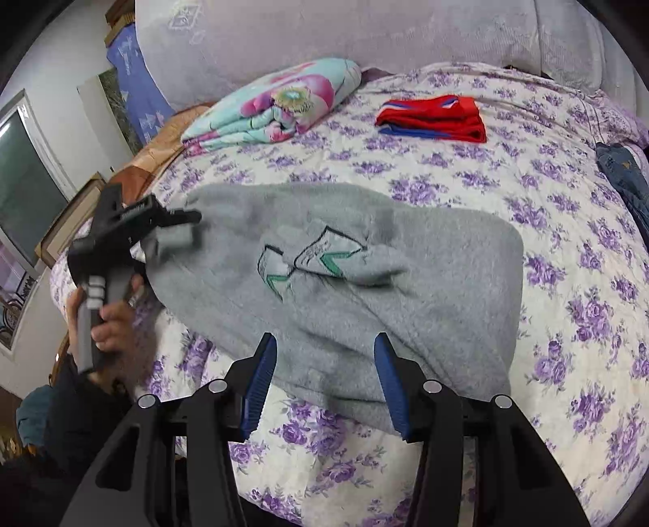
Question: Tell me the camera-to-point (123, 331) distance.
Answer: 18.9 centimeters.

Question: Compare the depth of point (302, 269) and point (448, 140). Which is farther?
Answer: Point (448, 140).

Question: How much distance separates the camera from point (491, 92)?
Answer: 39.7 centimeters.

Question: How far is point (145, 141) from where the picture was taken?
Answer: 108.3 centimeters.

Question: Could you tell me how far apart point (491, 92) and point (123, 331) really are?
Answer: 84.5 centimeters.

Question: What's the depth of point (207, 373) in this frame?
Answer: 21.0 centimeters.

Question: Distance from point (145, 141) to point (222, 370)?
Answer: 164.2 centimeters.

